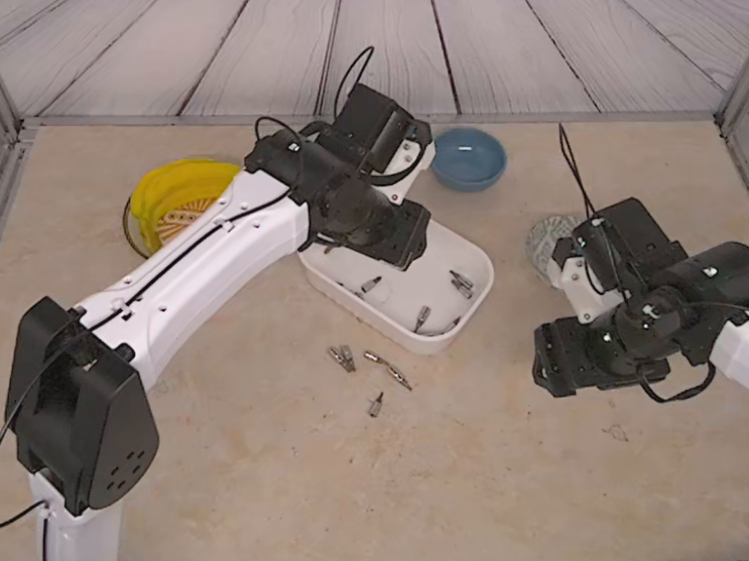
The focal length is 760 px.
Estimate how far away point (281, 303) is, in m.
1.019
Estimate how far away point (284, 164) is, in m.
0.594
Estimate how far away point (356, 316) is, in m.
0.991
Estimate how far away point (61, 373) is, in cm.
53.5
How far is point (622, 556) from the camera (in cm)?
81.4
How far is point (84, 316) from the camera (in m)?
0.495
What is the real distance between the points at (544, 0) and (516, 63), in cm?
11.4
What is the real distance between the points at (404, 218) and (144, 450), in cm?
33.5
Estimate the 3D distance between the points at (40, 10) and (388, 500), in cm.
82.0
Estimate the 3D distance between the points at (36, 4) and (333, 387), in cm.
68.7
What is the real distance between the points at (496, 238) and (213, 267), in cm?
62.8
